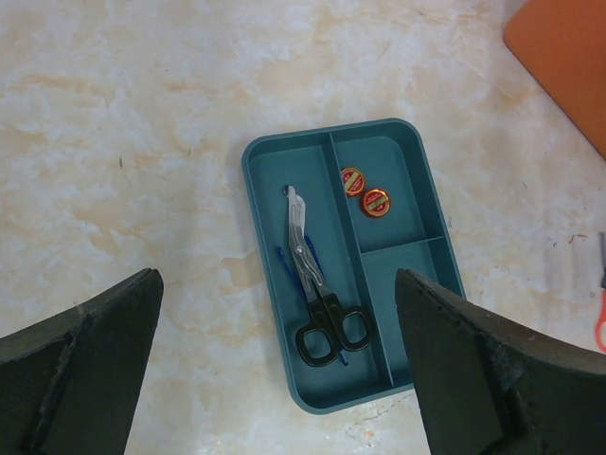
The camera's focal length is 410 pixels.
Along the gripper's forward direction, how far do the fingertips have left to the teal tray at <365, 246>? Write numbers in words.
thirteen centimetres

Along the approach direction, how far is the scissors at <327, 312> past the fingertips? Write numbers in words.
seven centimetres

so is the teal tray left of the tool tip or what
no

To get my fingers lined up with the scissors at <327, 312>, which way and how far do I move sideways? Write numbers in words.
right four centimetres

